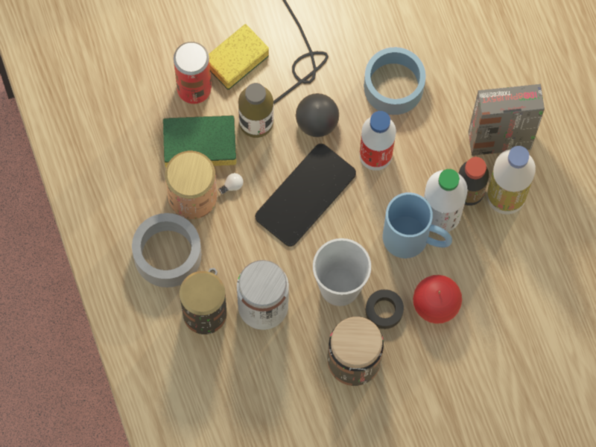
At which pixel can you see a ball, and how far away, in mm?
(317, 115), 3402 mm

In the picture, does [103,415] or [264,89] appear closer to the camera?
[264,89]

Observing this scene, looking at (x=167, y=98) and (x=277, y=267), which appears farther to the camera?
(x=167, y=98)

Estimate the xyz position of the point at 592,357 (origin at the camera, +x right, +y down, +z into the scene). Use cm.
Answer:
(43.7, 20.0, 336.2)

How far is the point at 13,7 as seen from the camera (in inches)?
138.52

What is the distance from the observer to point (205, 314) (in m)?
3.25

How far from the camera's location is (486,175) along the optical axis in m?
3.35

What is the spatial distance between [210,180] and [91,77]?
0.976 feet

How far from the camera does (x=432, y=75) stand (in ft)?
11.46

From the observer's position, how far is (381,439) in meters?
3.32

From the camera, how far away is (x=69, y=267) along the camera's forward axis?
4.11 meters

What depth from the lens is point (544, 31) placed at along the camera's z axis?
138.36 inches

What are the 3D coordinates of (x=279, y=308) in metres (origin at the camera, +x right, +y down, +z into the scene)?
(-0.028, 0.124, 3.281)

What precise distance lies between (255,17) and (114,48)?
0.733ft

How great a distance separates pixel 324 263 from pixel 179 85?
353 mm

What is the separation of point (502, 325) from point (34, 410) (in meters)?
1.03

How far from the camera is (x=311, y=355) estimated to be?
3360 millimetres

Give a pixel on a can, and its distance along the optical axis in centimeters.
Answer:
(192, 72), 334.8 centimeters
